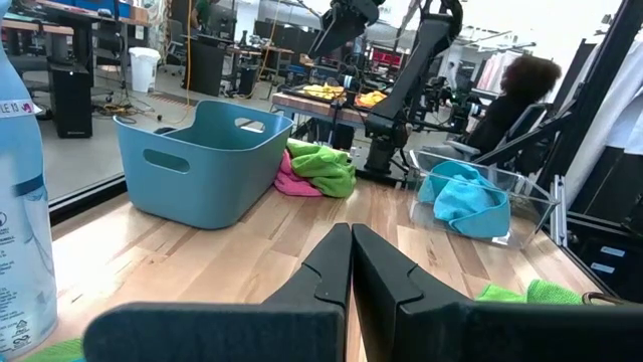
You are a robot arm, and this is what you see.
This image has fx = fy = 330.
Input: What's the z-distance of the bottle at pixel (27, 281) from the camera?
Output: Close to 8.7 inches.
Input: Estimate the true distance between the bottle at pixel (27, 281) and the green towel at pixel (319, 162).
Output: It comes to 17.4 inches.
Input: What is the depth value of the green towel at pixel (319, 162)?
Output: The green towel at pixel (319, 162) sits about 23.7 inches away.
